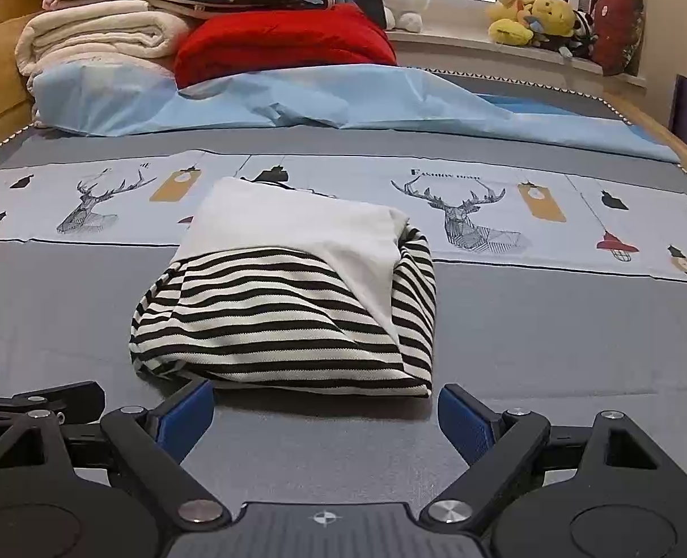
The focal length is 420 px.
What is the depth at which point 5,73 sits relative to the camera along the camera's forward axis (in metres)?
0.913

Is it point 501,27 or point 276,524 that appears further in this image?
point 501,27

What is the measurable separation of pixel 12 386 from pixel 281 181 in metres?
0.512

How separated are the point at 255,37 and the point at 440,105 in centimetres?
46.5

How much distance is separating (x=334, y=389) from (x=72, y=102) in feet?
3.586

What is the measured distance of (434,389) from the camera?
1.174ft

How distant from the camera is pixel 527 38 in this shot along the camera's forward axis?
1256 mm

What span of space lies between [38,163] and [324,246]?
0.916 m

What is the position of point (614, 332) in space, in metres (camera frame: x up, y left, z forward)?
(-0.059, -0.309, 0.408)

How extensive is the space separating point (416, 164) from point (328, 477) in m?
0.587

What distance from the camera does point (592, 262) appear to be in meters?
0.511

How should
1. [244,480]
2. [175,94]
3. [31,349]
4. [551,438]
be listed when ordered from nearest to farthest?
[551,438] < [244,480] < [31,349] < [175,94]

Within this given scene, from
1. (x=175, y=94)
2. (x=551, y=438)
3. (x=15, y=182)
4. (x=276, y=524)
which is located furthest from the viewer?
(x=175, y=94)

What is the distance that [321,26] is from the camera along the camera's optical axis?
891 mm

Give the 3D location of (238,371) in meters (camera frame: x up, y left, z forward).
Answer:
(-0.074, 0.083, 0.324)

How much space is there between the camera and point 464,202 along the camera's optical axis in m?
0.633

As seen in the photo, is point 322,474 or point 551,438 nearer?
point 551,438

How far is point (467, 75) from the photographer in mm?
1339

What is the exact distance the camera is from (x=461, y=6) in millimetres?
1728

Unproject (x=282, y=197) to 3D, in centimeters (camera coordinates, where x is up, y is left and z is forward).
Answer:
(8.9, 6.6, 45.2)

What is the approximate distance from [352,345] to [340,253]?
9.1cm

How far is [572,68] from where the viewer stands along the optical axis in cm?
126.1

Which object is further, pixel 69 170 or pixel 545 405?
pixel 69 170
